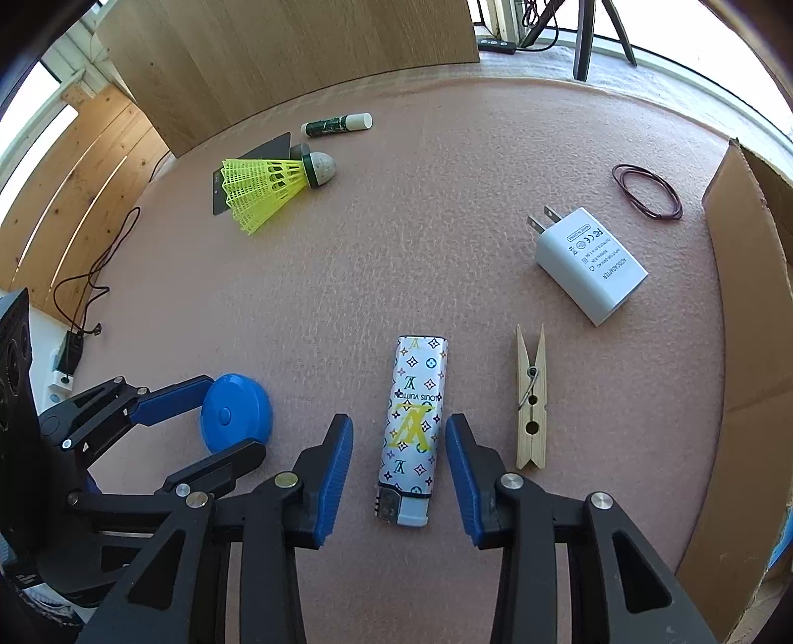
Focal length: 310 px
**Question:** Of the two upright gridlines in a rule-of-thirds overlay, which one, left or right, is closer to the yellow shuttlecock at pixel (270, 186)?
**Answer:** Left

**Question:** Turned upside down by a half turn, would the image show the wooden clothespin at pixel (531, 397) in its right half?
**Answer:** No

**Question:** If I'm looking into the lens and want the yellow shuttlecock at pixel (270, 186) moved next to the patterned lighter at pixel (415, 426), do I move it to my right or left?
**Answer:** Left

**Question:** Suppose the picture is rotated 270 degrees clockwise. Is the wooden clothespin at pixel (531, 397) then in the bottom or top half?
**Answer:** Top

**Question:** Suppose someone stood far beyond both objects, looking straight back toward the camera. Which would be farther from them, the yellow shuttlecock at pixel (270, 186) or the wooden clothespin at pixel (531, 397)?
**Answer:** The wooden clothespin

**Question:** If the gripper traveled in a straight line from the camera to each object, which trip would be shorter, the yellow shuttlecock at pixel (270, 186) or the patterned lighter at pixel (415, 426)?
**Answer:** The patterned lighter

